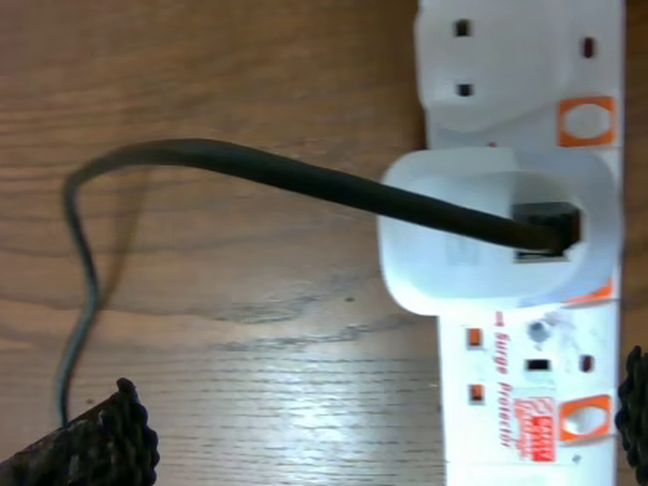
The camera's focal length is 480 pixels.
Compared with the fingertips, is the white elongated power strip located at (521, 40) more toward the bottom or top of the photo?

The white elongated power strip located at (521, 40) is nearer the top of the photo than the fingertips.

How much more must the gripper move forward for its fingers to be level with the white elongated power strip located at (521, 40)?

Still 9.5 centimeters.

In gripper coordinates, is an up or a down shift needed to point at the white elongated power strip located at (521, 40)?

It's up.

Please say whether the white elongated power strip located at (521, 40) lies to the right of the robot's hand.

Yep

